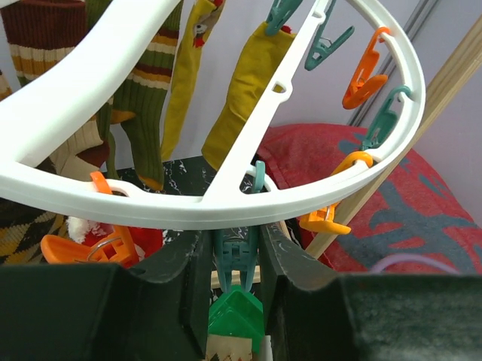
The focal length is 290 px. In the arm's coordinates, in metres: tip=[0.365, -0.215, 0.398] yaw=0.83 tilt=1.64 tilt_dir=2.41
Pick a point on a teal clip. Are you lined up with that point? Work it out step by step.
Teal clip: pixel (236, 256)
Going straight down, the gripper lands at: (238, 221)
Gap right in the picture ≈ -0.001 m
Gap up in the picture ≈ -0.023 m
Picture right, in the arm's axes = (cos(yaw), sin(yaw)) = (cos(0.83), sin(0.83)) = (0.675, 0.738)
Picture up, in the arm's axes = (-sin(yaw), cos(yaw)) = (-0.738, 0.675)
Move = gap right * picture right + gap up * picture up = -0.001 * (0.675, 0.738) + (-0.023) * (-0.738, 0.675) = (0.016, -0.016) m
New position = tip + move = (0.365, -0.215) + (0.016, -0.016) = (0.381, -0.231) m
Distance to move = sqrt(0.016^2 + (-0.016)^2) = 0.023 m
Lined up (within 0.02 m)? 0.023 >= 0.02, so no
